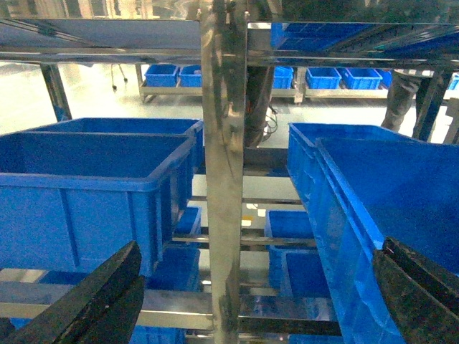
1. Are my fingertips within 900 millimeters of the crate at (79, 191)?
Yes.
